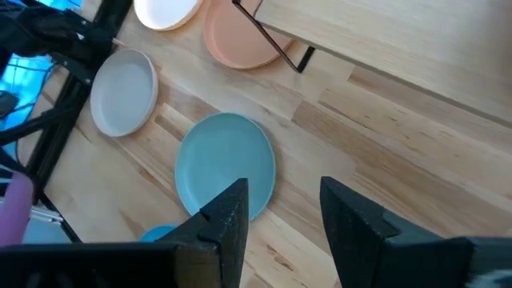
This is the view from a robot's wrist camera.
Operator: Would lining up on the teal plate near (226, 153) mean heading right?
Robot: no
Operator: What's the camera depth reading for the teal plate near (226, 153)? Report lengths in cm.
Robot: about 43.7 cm
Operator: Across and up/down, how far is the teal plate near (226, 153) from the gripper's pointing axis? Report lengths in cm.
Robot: left by 6.8 cm; down by 11.2 cm
